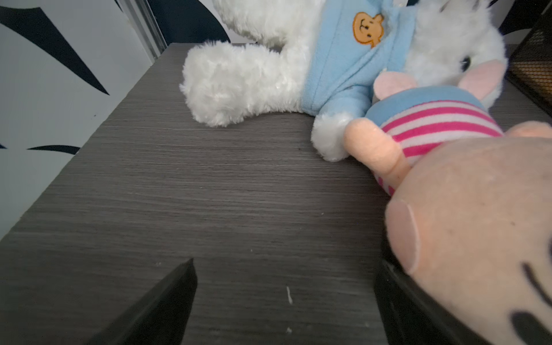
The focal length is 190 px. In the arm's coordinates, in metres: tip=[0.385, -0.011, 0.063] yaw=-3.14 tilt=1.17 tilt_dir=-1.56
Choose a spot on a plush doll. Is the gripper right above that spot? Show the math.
Plush doll: pixel (342, 41)
Where the gripper would land: (282, 293)
Gap right in the picture: about 0.053 m
Gap up in the picture: about 0.160 m
Picture right, in the arm's axes = (cos(yaw), sin(yaw)) = (cos(-3.14), sin(-3.14)) = (-1.000, -0.002)
Picture up, in the arm's axes = (-sin(yaw), cos(yaw)) = (0.002, -1.000)
Move = gap right * picture right + gap up * picture up = 0.053 * (-1.000, -0.002) + 0.160 * (0.002, -1.000) = (-0.053, -0.160) m
Goal = tip + move = (0.385, -0.011) + (-0.053, -0.160) = (0.332, -0.171) m
Length of the move = sqrt((-0.053)^2 + (-0.160)^2) = 0.169 m
Lined up (within 0.02 m)? 0.169 >= 0.02, so no
